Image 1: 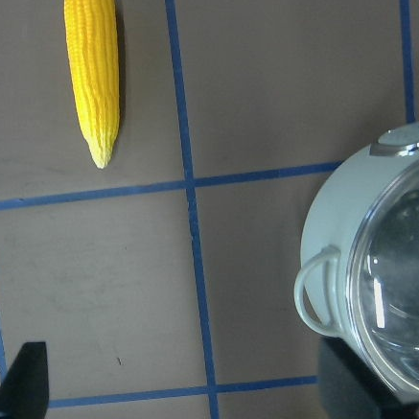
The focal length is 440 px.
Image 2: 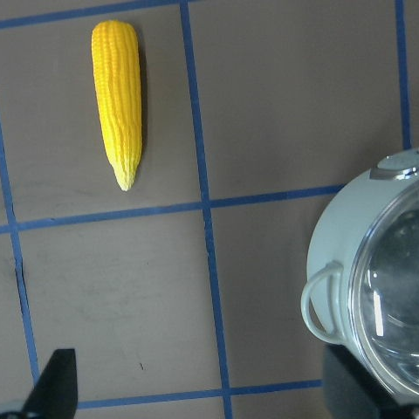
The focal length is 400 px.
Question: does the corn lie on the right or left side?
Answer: left

